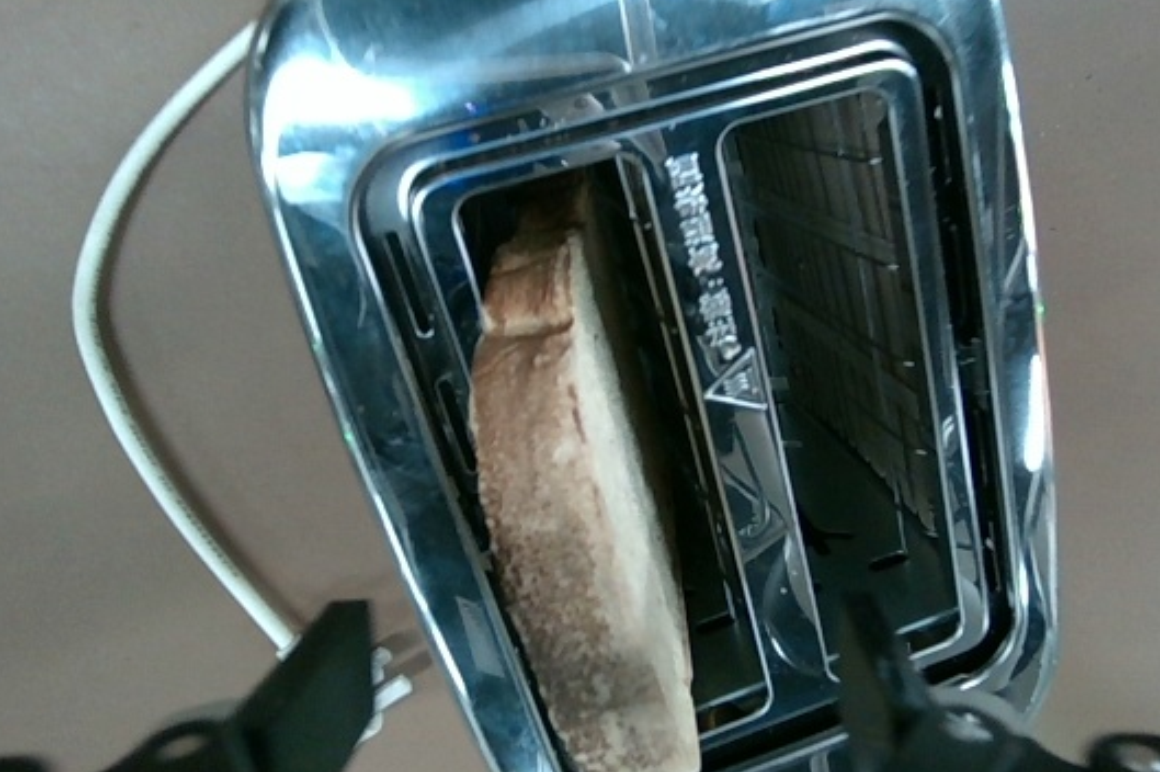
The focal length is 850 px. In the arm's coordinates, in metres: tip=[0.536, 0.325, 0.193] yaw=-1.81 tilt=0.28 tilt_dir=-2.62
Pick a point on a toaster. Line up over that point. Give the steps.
Toaster: pixel (731, 16)
Where the gripper would land: (609, 622)
Gap right in the image: about 0.028 m
Gap up in the image: about 0.112 m
Image right, in the arm's axes = (cos(yaw), sin(yaw)) = (cos(-1.81), sin(-1.81)) = (-0.237, -0.972)
Image up, in the arm's axes = (-sin(yaw), cos(yaw)) = (0.972, -0.237)
Move = gap right * image right + gap up * image up = 0.028 * (-0.237, -0.972) + 0.112 * (0.972, -0.237) = (0.102, -0.054) m
Goal = tip + move = (0.536, 0.325) + (0.102, -0.054) = (0.638, 0.271) m
Distance to move = sqrt(0.102^2 + (-0.054)^2) = 0.115 m
Lined up to begin with (within 0.02 m)? 0.115 >= 0.02, so no
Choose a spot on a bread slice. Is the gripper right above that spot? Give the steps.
Bread slice: pixel (564, 450)
Where the gripper would land: (609, 622)
Gap right in the image: about -0.007 m
Gap up in the image: about 0.047 m
Image right, in the arm's axes = (cos(yaw), sin(yaw)) = (cos(-1.81), sin(-1.81)) = (-0.237, -0.972)
Image up, in the arm's axes = (-sin(yaw), cos(yaw)) = (0.972, -0.237)
Move = gap right * image right + gap up * image up = -0.007 * (-0.237, -0.972) + 0.047 * (0.972, -0.237) = (0.047, -0.004) m
Goal = tip + move = (0.536, 0.325) + (0.047, -0.004) = (0.583, 0.321) m
Distance to move = sqrt(0.047^2 + (-0.004)^2) = 0.047 m
Lined up (within 0.02 m)? 0.047 >= 0.02, so no
